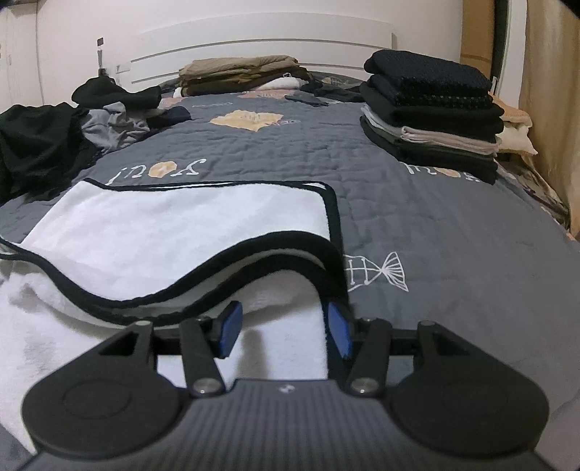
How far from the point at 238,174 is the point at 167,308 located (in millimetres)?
319

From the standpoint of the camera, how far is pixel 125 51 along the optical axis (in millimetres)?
1293

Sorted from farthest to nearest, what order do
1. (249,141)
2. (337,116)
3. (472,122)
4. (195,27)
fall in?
(195,27) → (337,116) → (249,141) → (472,122)

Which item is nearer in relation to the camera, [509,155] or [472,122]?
[472,122]

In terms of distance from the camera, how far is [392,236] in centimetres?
28.8

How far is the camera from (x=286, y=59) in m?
1.251

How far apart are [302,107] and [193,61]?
81.4 cm

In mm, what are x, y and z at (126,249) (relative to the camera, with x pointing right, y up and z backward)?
(-178, -8, -263)

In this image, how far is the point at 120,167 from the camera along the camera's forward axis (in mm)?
483

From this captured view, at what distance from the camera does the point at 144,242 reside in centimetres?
27.1

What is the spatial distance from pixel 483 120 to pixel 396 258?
1.351ft

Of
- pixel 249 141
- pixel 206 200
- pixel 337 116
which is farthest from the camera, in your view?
pixel 337 116

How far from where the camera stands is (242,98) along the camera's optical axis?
1.054 metres

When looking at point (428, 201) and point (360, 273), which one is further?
point (428, 201)

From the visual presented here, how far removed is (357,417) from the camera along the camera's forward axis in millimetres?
45

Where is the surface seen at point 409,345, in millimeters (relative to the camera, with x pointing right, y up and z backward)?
(42, -35, -80)

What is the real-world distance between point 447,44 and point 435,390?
2.062 m

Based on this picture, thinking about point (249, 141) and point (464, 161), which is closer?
point (464, 161)

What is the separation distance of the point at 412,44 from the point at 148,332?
1.970 meters

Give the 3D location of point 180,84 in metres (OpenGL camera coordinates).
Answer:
(-0.577, 0.861, -1.207)

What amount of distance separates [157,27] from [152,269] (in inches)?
74.69

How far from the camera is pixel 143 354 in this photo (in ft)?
0.217

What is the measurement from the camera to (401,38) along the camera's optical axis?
4.079 feet
